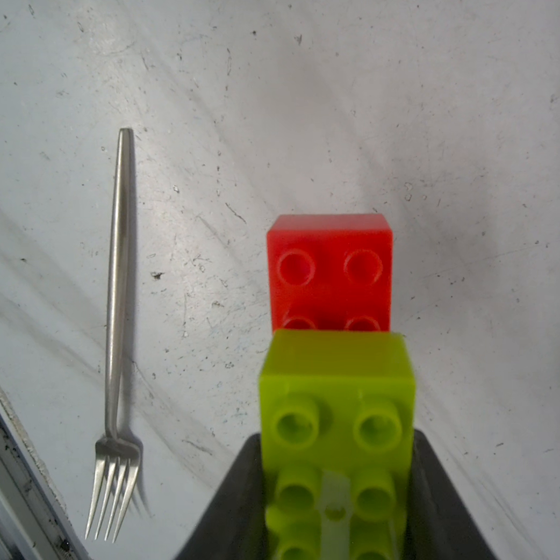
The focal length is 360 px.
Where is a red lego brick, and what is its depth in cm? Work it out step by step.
Position in the image: (328, 252)
Edges: (268, 272), (391, 272)
Size in the image = 391 - 268 = 123 px
Physical size ≈ 3.1 cm
Distance = focal length × physical size / size in the image = 360 × 3.1 / 123 = 9.1 cm
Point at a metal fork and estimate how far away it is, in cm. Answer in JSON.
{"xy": [116, 452], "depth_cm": 21.8}
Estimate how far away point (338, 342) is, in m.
0.09
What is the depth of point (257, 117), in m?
0.17
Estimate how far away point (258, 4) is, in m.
0.16
